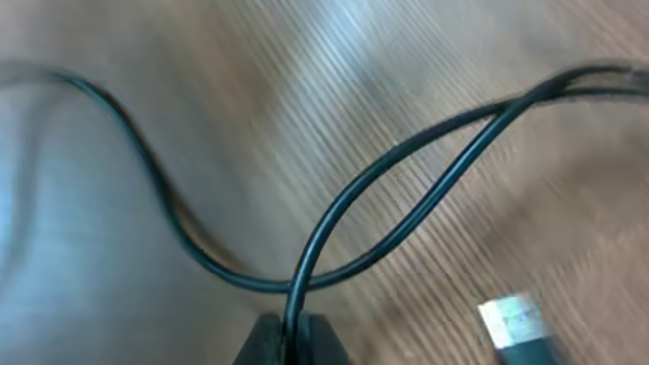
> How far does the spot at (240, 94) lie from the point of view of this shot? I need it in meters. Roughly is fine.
0.17 meters
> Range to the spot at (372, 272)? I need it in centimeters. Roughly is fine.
15 centimeters
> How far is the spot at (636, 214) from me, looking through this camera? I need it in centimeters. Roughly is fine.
14 centimeters
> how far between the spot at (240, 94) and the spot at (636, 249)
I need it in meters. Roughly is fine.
0.13 meters
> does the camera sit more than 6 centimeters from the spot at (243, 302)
yes
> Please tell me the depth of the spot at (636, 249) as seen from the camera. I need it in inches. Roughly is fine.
6 inches
